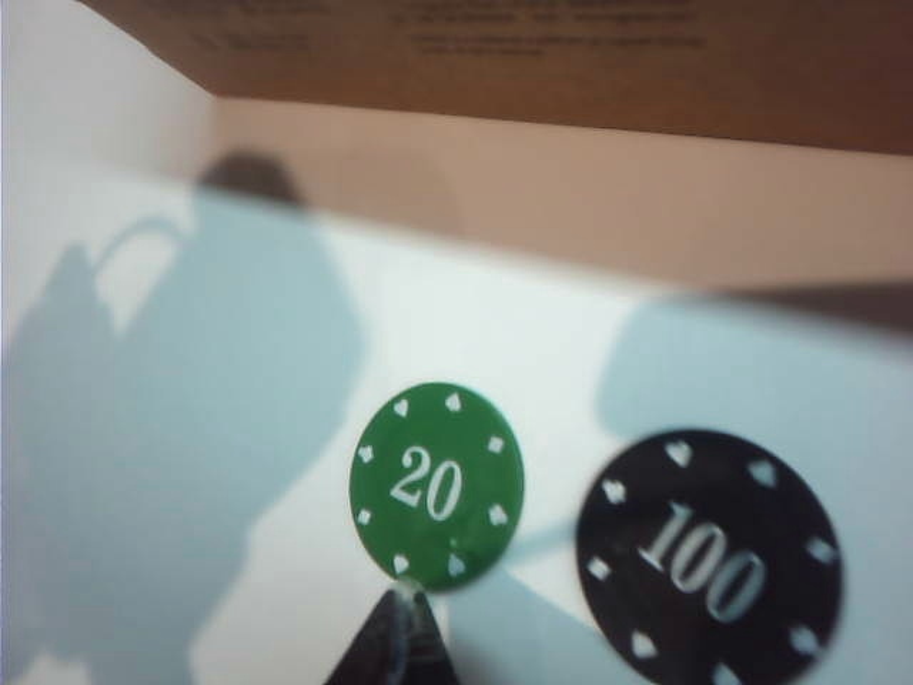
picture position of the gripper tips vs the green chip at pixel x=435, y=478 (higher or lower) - lower
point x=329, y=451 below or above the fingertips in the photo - above
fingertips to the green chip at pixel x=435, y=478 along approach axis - 3 centimetres
